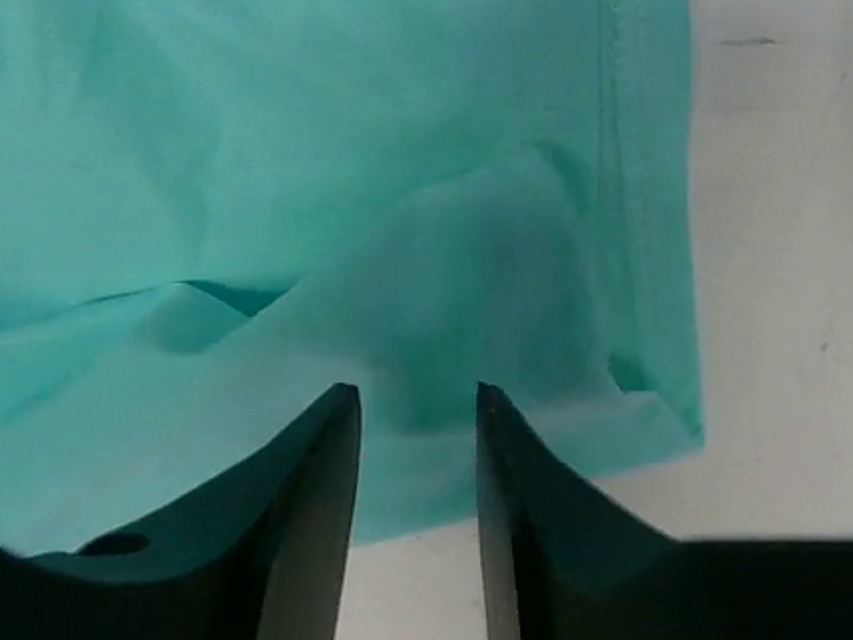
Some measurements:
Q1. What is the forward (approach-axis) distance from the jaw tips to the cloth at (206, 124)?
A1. 6.4 cm

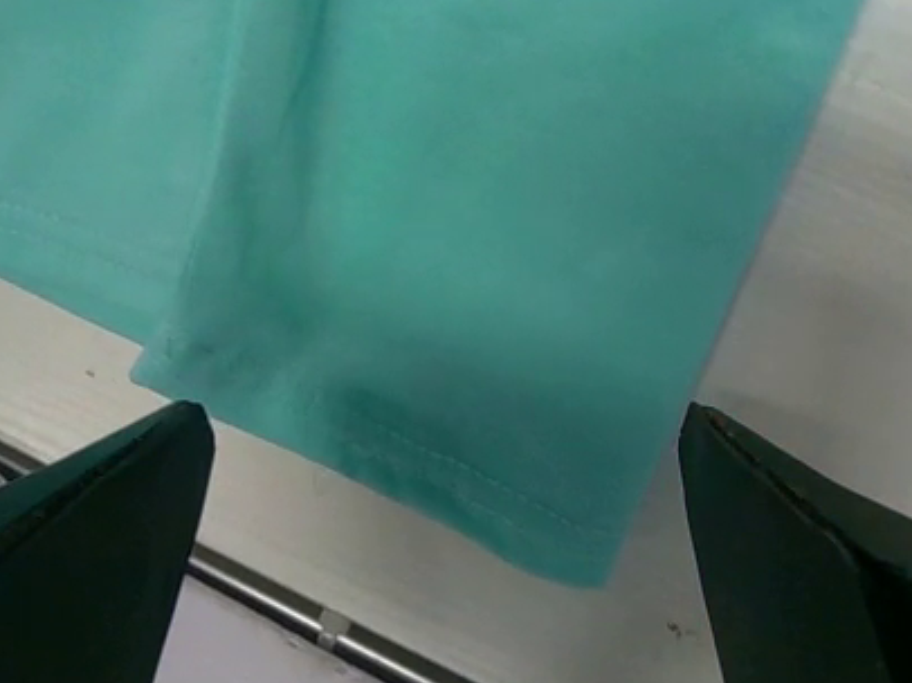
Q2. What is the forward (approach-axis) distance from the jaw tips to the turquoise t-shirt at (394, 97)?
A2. 6.1 cm

